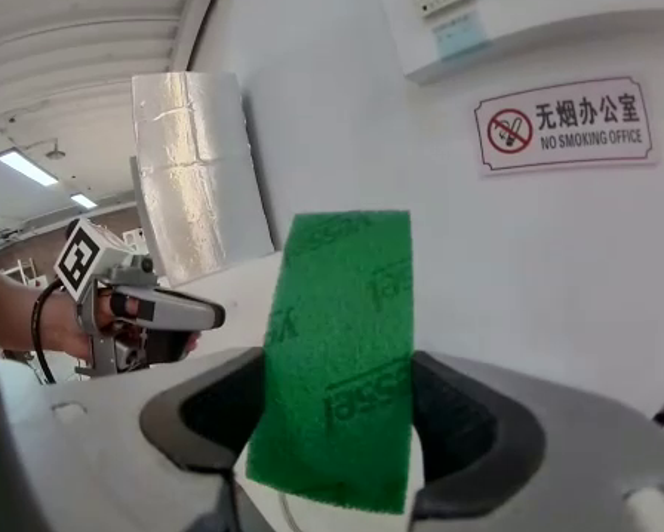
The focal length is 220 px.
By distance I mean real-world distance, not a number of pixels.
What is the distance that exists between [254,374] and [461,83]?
436mm

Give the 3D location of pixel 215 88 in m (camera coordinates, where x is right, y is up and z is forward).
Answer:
(-0.414, 0.605, 0.586)

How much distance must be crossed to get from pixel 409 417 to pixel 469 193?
354mm

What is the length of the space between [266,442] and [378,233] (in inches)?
4.34

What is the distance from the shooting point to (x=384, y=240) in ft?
0.349

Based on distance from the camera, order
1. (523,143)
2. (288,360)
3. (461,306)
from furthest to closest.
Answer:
(461,306)
(523,143)
(288,360)

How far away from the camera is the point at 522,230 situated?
0.273 meters

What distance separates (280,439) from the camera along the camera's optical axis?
3.34 inches

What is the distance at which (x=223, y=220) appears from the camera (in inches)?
26.56

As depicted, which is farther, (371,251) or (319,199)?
(319,199)

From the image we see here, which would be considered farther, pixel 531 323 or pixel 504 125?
pixel 531 323

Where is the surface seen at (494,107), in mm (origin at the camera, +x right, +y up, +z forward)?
(241, 229, 235)

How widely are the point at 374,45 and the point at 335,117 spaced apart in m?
0.182

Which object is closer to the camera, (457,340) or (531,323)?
(531,323)

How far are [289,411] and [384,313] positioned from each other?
0.060m

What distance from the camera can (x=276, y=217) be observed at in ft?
2.552

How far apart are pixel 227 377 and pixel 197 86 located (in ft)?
2.939

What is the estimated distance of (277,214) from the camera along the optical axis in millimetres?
768

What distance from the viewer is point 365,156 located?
440 millimetres

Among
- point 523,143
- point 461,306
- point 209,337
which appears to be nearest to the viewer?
point 523,143

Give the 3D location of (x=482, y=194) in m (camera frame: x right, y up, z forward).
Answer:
(0.240, 0.109, 0.302)

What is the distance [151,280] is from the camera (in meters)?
0.228

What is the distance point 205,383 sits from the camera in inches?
2.34
